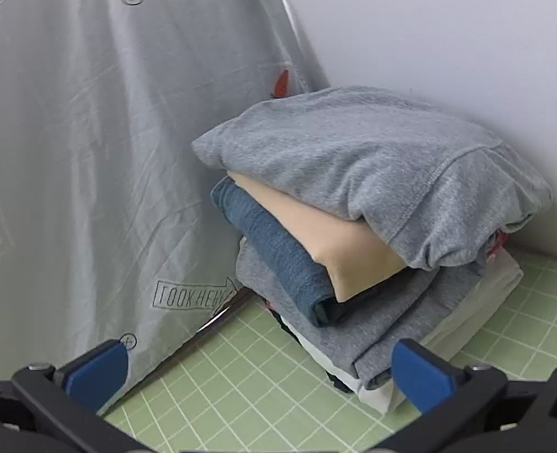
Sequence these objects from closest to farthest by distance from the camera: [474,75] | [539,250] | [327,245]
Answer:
1. [327,245]
2. [474,75]
3. [539,250]

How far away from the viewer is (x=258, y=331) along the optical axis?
581 millimetres

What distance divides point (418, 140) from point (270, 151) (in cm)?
13.7

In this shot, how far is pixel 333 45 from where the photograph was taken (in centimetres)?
54.1

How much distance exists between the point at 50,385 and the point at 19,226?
0.481 meters

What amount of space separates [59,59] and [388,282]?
46.4 cm

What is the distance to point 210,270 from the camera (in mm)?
584

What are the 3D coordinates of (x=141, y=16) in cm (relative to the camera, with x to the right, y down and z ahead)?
(-17.7, -27.7, 46.8)

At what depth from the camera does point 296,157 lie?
13.55 inches

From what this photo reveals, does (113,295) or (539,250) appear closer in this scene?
(539,250)

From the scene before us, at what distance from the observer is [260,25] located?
554mm

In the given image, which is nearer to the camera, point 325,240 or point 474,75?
point 325,240

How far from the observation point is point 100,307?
0.523 m

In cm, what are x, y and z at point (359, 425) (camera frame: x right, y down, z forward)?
(8.2, 19.8, 37.2)

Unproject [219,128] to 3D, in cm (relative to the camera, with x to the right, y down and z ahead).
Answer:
(-6.5, -10.8, 44.5)

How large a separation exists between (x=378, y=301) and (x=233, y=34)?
41.7 centimetres

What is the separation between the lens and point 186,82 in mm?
516

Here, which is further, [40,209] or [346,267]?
[40,209]

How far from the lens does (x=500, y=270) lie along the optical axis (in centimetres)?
39.9

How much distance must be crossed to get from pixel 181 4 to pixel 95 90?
16.6 centimetres

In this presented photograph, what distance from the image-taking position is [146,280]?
21.19 inches

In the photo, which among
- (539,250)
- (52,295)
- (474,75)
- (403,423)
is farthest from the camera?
(52,295)

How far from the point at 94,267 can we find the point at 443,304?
0.430 m
